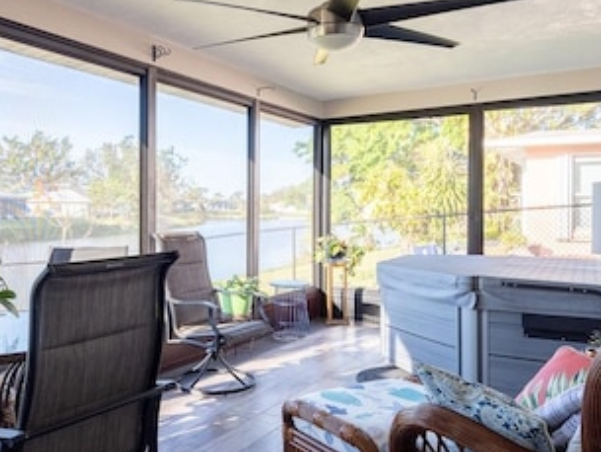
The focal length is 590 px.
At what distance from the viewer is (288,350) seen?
5.22 m

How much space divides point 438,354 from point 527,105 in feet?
10.3

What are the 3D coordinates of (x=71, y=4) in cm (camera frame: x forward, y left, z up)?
(362, 148, 142)

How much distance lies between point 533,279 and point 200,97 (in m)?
3.07

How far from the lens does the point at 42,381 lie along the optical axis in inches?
58.5

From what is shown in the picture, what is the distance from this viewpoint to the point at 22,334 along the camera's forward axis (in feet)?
7.01

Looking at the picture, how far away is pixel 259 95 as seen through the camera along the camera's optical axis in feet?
19.0

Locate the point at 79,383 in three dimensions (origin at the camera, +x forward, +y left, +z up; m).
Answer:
(1.60, 0.63, -0.45)

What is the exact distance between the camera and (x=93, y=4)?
11.9 feet

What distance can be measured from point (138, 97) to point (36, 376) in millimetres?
3279

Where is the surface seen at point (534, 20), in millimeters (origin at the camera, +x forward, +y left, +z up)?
(4237, -1538, 1379)

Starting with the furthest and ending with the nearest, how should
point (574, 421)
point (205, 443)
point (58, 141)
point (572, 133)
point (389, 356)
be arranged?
1. point (572, 133)
2. point (389, 356)
3. point (58, 141)
4. point (205, 443)
5. point (574, 421)

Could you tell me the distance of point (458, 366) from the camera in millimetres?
3713

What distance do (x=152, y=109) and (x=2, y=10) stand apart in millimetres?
1385

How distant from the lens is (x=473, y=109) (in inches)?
243

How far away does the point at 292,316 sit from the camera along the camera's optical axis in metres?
6.08

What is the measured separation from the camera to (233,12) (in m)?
3.88

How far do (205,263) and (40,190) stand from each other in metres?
1.43

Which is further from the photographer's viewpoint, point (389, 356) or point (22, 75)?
point (389, 356)

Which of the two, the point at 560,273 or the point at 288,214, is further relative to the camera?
the point at 288,214

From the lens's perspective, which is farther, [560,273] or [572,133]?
[572,133]

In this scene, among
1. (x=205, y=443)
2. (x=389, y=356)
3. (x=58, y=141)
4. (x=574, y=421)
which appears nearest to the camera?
(x=574, y=421)

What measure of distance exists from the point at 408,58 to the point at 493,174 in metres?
1.75
